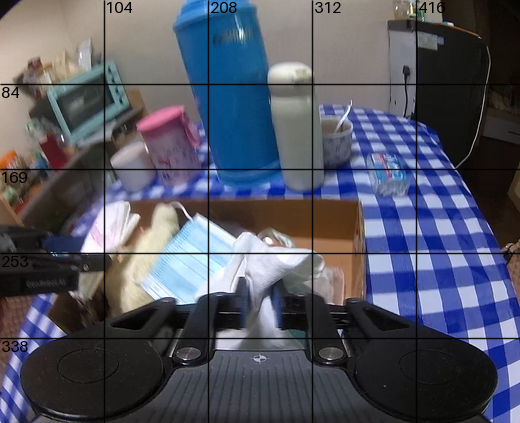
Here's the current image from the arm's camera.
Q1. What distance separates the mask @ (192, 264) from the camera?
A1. About 20.9 cm

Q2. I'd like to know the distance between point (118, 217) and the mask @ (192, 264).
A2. About 11.0 cm

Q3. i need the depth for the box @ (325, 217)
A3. About 26.3 cm

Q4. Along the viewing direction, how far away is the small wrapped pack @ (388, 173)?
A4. About 31.7 cm

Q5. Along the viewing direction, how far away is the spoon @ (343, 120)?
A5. About 38.4 cm

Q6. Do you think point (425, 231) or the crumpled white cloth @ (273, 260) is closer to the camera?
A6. The crumpled white cloth @ (273, 260)

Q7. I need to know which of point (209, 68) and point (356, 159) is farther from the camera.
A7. Point (356, 159)

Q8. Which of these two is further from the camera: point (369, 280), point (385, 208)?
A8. Point (385, 208)

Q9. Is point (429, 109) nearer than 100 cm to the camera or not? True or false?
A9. True

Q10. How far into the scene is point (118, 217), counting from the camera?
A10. About 23.8 cm

